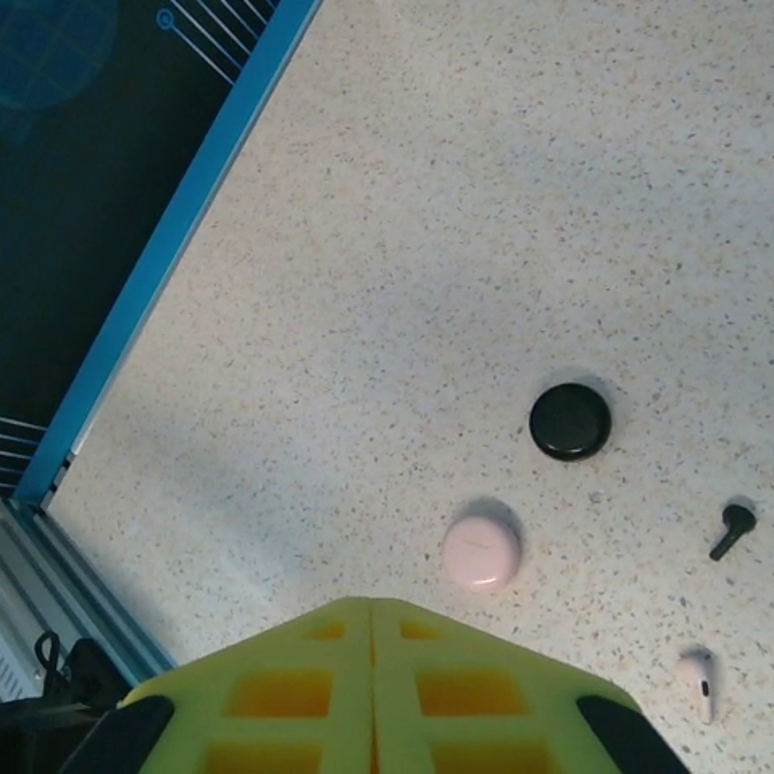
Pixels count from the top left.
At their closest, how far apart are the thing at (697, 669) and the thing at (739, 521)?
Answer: 4.8 centimeters
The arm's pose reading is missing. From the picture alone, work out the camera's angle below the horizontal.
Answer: 58°
